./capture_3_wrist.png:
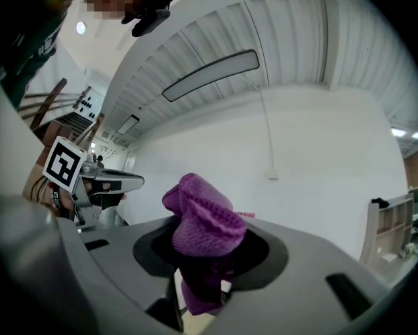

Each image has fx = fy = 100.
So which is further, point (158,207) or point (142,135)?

Point (142,135)

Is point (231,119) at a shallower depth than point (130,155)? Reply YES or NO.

YES

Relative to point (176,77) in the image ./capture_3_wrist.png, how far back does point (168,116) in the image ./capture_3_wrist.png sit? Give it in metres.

0.90 meters

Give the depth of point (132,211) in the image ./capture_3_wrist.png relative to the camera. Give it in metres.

1.80 meters

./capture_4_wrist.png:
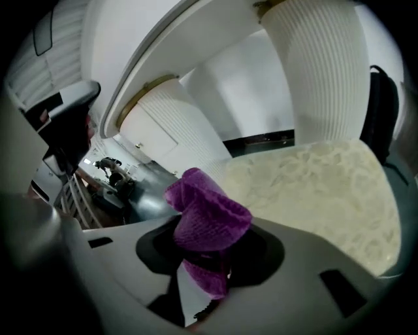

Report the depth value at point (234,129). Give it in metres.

0.82 meters

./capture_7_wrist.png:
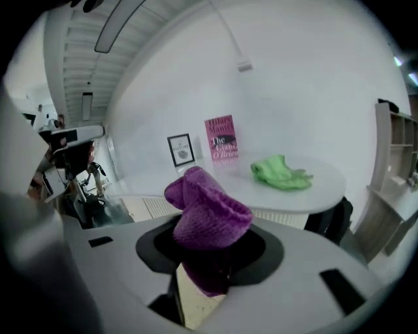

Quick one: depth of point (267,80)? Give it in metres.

0.42 meters

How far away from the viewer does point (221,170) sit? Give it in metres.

0.40 meters

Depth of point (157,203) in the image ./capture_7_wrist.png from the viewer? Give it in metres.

0.49 meters

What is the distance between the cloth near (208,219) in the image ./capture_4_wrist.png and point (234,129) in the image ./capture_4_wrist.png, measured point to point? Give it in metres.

0.87 meters

